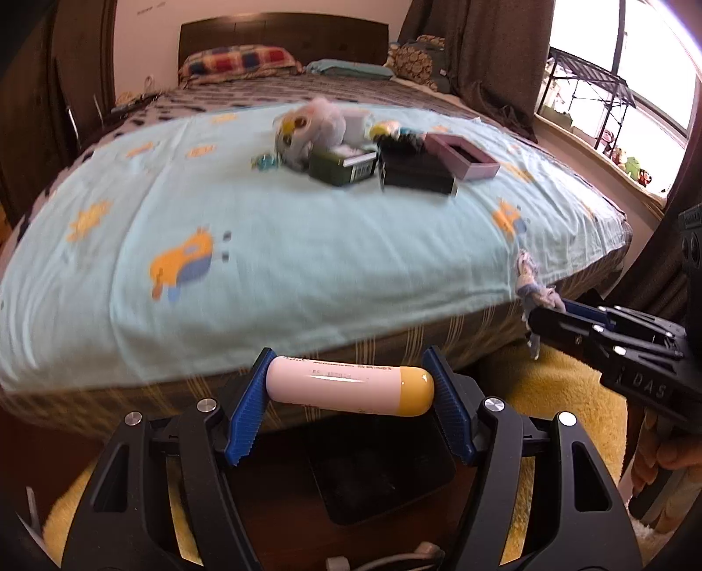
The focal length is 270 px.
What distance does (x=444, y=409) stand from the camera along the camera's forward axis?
0.082 m

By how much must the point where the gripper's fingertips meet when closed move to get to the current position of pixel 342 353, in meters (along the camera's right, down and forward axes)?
(-0.006, 0.012, 0.045)

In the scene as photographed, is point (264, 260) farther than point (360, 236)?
No

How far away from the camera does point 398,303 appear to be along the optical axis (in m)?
0.179

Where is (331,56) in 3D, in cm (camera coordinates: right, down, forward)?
(-14.3, -156.4, 137.3)

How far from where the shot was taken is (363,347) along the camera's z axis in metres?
0.179

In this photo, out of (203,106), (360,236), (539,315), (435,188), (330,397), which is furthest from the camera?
(203,106)

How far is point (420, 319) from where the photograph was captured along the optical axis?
0.613 ft

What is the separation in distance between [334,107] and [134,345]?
0.262 m

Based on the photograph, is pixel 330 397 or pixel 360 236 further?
pixel 360 236

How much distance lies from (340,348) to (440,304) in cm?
8.0

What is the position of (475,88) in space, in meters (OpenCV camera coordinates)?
(0.667, -1.046, 1.066)

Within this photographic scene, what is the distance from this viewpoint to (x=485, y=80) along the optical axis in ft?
3.288

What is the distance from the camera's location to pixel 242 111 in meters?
0.457

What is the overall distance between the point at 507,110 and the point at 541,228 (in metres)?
1.249

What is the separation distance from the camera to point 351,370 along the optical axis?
0.100 metres

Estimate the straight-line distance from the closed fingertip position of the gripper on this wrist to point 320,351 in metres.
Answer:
0.042

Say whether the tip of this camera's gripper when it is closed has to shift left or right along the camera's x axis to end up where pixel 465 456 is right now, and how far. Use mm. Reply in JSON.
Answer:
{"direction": "right", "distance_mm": 32}

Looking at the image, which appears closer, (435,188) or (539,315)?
(539,315)

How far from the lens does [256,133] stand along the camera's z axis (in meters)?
0.337

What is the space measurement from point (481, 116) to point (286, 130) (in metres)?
1.181

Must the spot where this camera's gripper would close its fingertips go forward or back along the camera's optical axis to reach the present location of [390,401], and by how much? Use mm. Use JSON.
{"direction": "back", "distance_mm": 40}

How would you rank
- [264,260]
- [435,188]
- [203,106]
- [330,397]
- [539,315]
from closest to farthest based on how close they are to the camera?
[330,397], [539,315], [264,260], [435,188], [203,106]

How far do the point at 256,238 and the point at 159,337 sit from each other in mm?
91

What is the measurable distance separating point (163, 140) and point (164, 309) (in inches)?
15.13

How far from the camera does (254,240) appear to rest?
0.568ft

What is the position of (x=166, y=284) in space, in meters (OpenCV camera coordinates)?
(-0.116, 0.001, 0.141)
